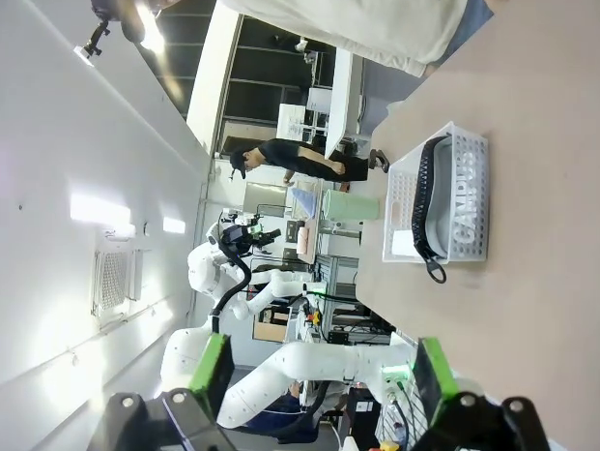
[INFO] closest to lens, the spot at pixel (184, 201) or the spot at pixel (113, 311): the spot at pixel (113, 311)
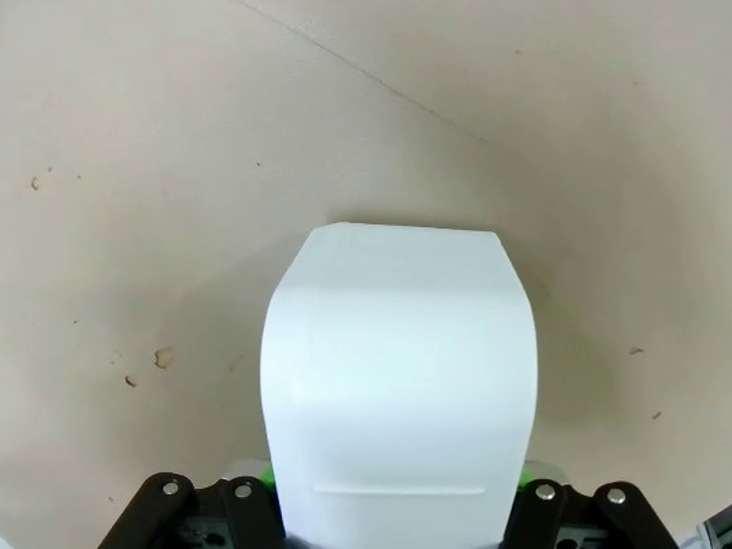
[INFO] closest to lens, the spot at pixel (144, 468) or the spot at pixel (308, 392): the spot at pixel (308, 392)
